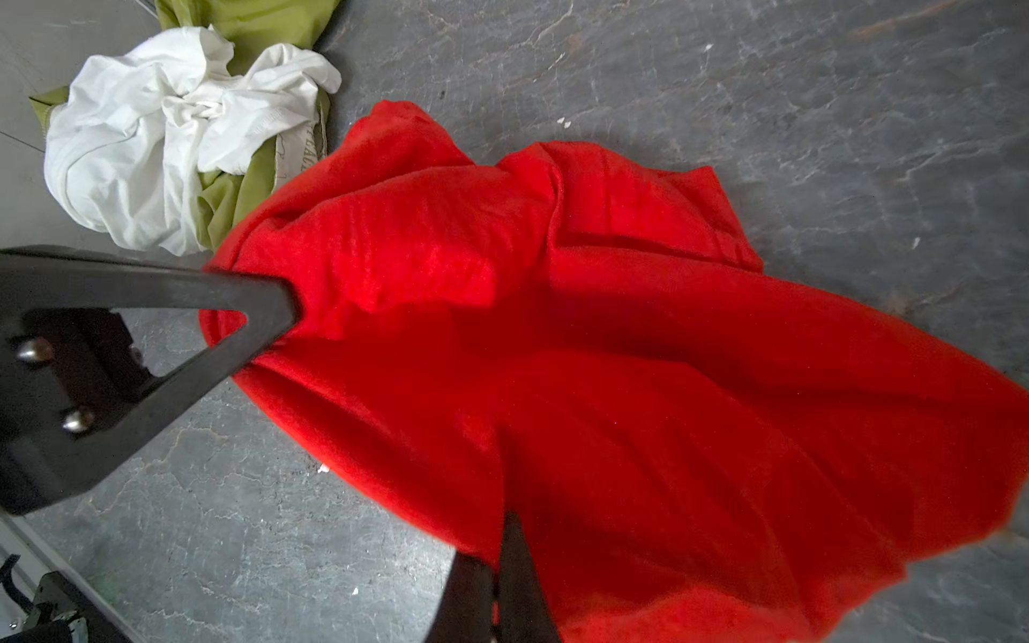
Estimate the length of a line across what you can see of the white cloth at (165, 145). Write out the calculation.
True span: about 22.4 cm
Opposite edges: (107, 232), (233, 45)
Apparent span = sqrt((233 - 107)^2 + (232 - 45)^2) = 225 px
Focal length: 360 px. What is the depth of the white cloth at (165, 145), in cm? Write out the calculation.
Distance = focal length * true span / apparent span = 360 * 22.4 / 225 = 35.8 cm
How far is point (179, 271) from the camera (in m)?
0.114
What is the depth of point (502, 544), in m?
0.080
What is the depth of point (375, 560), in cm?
27.1
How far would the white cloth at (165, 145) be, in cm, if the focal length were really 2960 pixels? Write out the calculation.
Distance = focal length * true span / apparent span = 2960 * 22.4 / 225 = 294.7 cm
